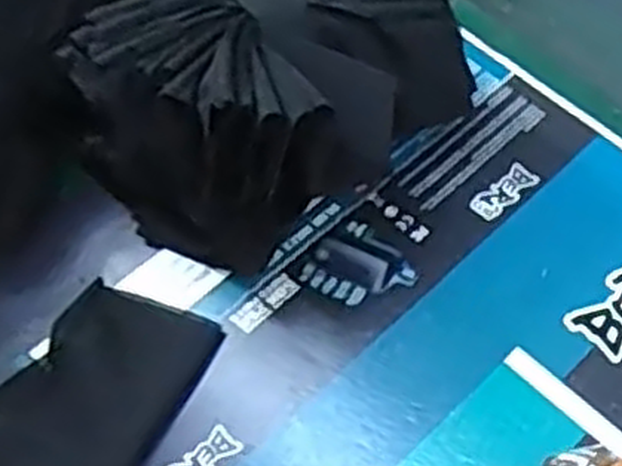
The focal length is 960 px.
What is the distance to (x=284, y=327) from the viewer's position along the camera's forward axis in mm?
554

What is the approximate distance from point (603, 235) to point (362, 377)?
15.8cm

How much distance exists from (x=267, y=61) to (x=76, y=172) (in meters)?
0.158

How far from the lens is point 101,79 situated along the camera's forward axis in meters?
0.517

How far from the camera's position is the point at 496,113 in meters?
0.589

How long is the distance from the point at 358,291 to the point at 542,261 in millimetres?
105

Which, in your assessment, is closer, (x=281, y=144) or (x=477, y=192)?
(x=281, y=144)

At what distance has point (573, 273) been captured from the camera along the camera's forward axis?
1.722 ft

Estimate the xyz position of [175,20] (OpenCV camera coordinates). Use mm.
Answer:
(-61, -104, 507)

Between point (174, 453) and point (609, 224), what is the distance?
0.265 metres

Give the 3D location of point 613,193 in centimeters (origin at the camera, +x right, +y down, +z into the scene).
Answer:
(17.6, -2.4, 54.5)

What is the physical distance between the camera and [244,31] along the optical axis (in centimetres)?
50.9

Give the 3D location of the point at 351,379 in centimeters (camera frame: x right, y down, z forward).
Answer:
(2.2, 7.8, 52.1)

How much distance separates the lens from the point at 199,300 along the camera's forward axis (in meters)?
0.567

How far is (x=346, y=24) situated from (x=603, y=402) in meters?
0.239

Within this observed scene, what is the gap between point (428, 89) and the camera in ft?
1.697

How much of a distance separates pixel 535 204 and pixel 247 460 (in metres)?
0.213

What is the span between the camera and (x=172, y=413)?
532 millimetres

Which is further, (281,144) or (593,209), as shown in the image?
(593,209)

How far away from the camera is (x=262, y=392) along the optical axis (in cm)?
53.0
